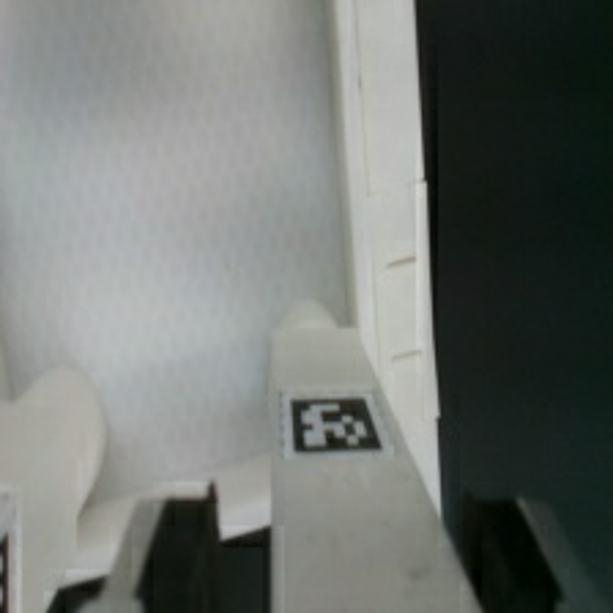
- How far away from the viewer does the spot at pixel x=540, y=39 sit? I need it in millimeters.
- It's roughly 183 millimeters from the lens.
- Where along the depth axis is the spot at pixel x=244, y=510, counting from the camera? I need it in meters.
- It's 0.16 meters away.
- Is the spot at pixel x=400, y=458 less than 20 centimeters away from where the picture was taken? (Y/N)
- Y
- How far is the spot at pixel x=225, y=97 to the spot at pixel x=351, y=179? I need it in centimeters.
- Roughly 6 centimeters in a straight line.
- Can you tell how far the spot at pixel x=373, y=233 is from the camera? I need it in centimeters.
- 16 centimeters from the camera.
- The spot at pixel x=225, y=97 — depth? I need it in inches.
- Close to 7 inches.
